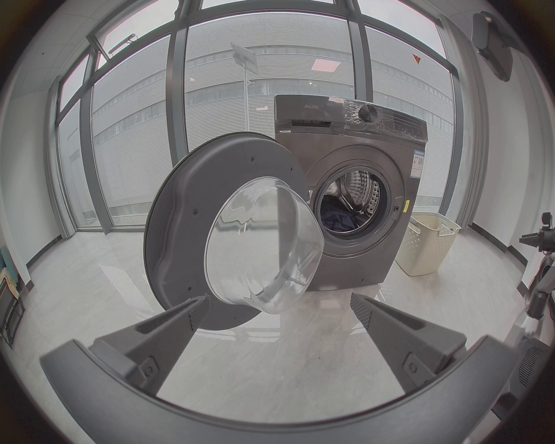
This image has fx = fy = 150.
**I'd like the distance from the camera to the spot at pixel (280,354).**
0.460 m

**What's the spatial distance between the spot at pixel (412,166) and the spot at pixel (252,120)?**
1.074 m

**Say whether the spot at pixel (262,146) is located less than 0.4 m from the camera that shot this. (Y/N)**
Y

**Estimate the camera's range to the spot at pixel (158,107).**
0.876 m

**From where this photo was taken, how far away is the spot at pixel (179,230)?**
0.173 m

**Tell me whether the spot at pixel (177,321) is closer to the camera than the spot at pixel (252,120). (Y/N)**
Y

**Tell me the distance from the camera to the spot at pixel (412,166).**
0.434 m

